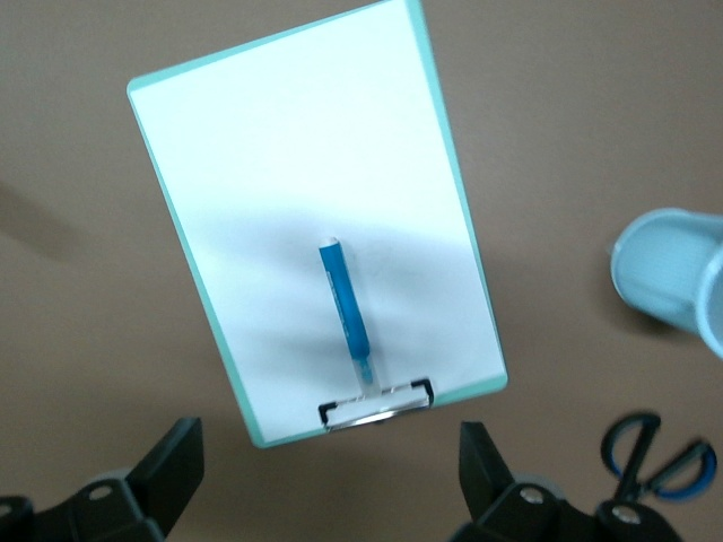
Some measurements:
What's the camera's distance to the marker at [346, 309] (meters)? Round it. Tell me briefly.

About 0.34 metres from the camera.

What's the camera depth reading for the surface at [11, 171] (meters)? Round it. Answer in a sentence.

It's about 0.34 metres away.

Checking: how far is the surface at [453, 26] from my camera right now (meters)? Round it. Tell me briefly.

About 0.31 metres from the camera.

